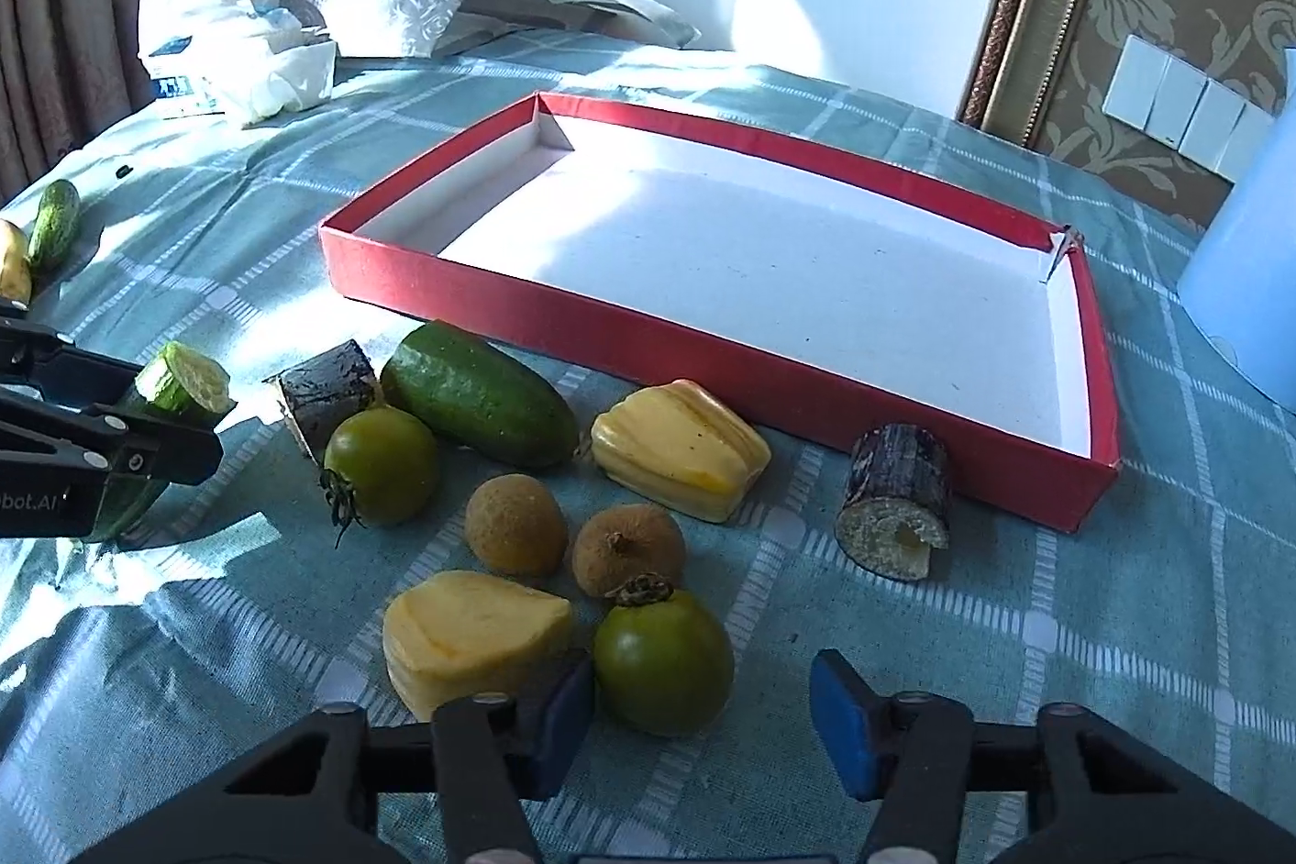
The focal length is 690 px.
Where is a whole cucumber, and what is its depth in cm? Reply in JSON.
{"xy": [466, 388], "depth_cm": 19.7}
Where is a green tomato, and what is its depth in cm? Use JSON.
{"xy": [664, 658], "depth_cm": 15.1}
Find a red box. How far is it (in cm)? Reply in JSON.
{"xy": [837, 293], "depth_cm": 29.2}
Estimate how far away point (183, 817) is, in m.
0.051
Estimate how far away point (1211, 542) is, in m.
0.234
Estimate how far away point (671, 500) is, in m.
0.207
